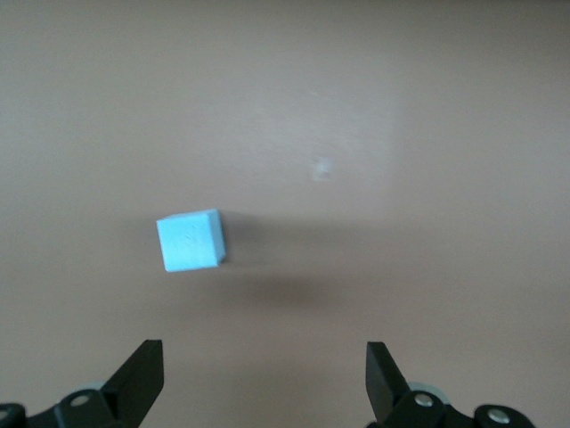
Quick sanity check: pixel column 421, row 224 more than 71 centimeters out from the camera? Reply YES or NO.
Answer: NO
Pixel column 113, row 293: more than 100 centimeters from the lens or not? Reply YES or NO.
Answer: NO
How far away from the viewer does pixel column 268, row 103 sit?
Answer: Roughly 42.9 centimeters
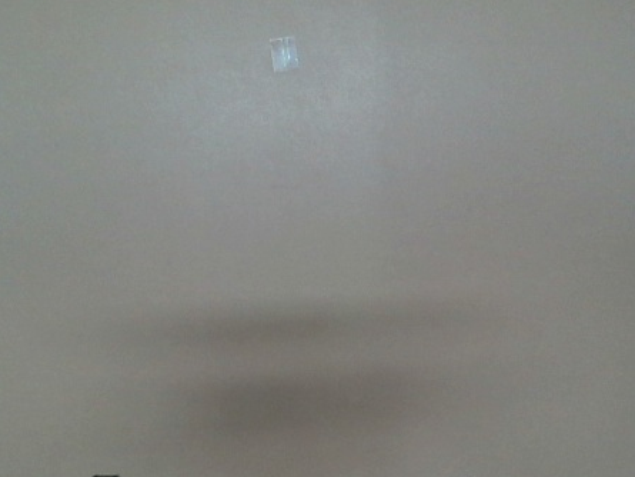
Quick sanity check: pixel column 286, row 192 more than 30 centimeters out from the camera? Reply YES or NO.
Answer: YES
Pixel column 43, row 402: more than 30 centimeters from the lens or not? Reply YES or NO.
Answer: YES
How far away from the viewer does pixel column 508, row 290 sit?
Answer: Roughly 54.8 centimeters
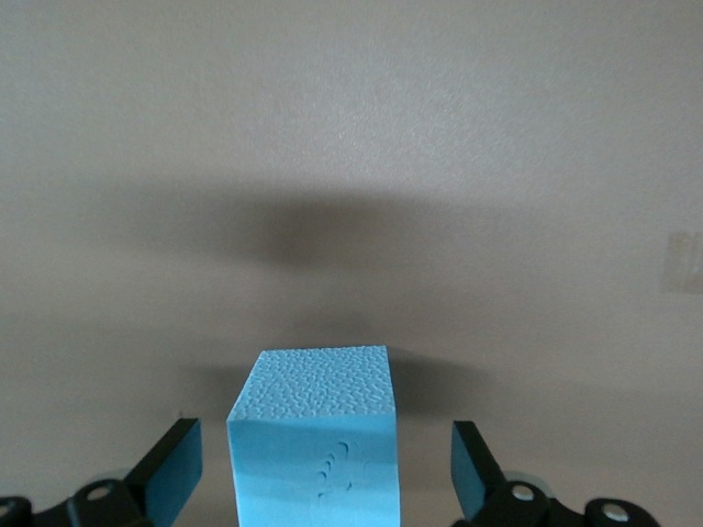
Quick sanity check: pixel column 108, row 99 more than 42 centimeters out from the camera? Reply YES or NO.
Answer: NO
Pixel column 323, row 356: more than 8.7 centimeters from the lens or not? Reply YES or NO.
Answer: YES
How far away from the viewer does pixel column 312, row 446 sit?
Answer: Roughly 13.8 centimeters
